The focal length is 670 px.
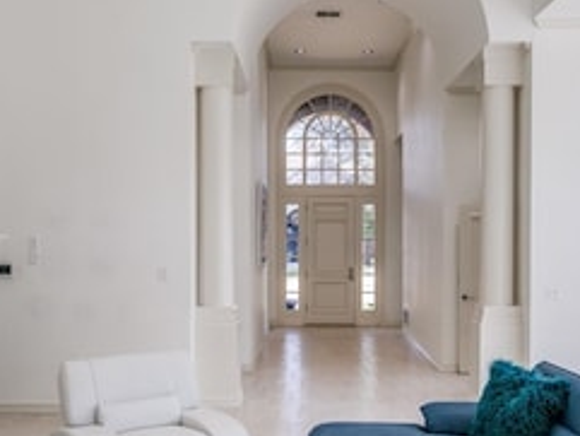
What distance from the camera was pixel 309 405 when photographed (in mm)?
5963

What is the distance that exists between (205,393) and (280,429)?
0.89 m

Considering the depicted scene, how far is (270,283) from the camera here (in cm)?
1128

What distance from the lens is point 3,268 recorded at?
569cm

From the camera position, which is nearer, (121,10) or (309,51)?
(121,10)

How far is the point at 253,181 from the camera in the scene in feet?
27.4

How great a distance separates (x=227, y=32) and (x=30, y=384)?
3.42m

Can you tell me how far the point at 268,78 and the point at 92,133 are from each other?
19.7ft

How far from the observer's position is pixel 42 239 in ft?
18.7

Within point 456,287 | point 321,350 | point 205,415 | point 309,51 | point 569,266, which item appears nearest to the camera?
point 205,415

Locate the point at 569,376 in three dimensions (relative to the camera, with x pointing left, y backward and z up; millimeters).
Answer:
(-1495, -3526, -854)

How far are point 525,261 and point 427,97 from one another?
11.2 feet

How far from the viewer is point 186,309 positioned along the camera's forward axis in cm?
564

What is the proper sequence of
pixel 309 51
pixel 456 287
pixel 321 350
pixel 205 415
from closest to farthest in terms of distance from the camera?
pixel 205 415 < pixel 456 287 < pixel 321 350 < pixel 309 51

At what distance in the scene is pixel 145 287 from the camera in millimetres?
5661

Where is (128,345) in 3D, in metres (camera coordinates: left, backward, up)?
(1.36, -5.64, -1.09)

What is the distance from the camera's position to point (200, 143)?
19.6ft

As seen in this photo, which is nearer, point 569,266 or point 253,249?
point 569,266

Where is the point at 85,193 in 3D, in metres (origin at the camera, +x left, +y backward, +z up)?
(1.72, -5.70, 0.19)

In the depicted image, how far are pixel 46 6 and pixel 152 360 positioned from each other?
3.25 m

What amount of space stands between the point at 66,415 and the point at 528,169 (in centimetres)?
414

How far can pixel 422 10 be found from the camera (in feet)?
23.7

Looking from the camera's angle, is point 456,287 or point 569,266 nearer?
point 569,266
